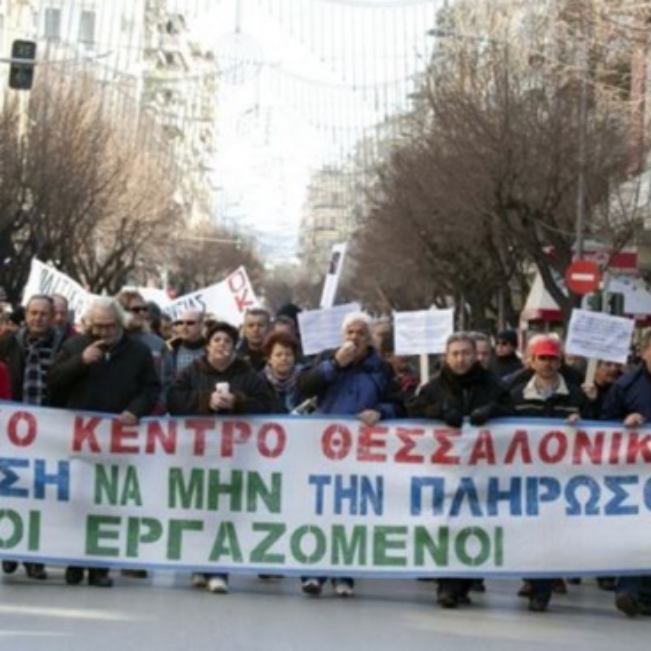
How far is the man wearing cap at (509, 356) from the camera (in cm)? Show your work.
Edges: (501, 331), (509, 375)
True size ≈ 36.1 cm
Size in pixels = √((509 - 501)² + (375 - 331)²) = 45 px
Focal length ≈ 2200 px
Distance from the camera = focal length · true size / size in pixels = 2200 · 36.1 / 45 = 1764.9 cm
